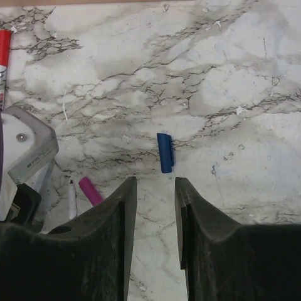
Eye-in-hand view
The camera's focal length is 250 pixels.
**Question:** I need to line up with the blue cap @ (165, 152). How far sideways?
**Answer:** Right: 0.6 centimetres

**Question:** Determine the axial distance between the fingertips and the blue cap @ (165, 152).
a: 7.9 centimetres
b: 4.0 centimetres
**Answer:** a

